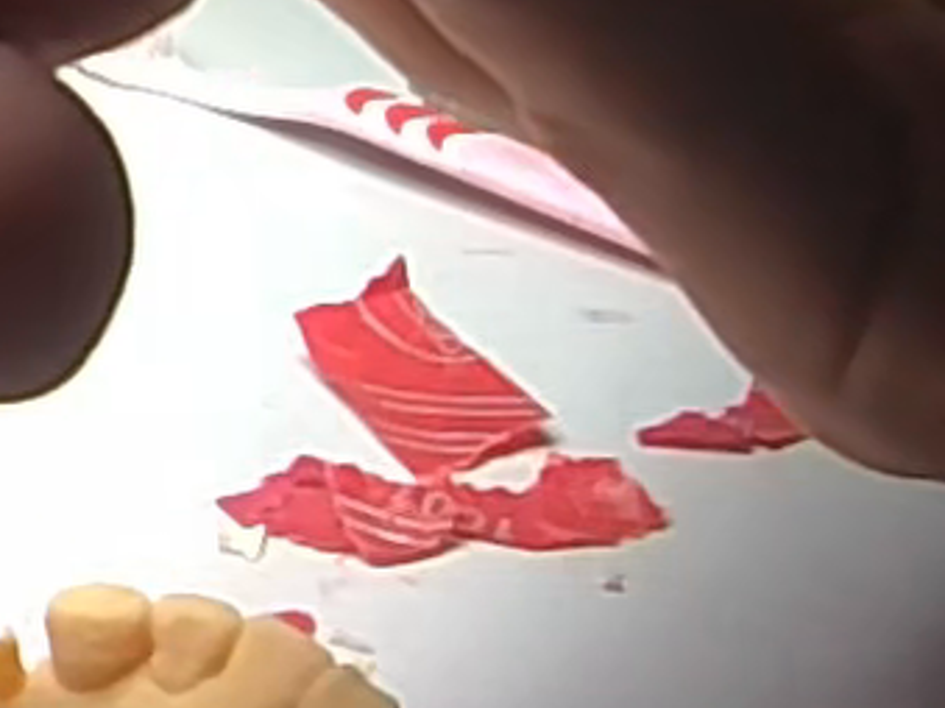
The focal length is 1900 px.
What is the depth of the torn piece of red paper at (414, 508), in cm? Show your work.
Edge pixels: (224, 514), (661, 508)
Real span ≈ 4.4 cm
Span in the image = √((661 - 224)² + (514 - 508)²) = 437 px
Depth = focal length · real span / span in the image = 1900 · 4.4 / 437 = 19.1 cm
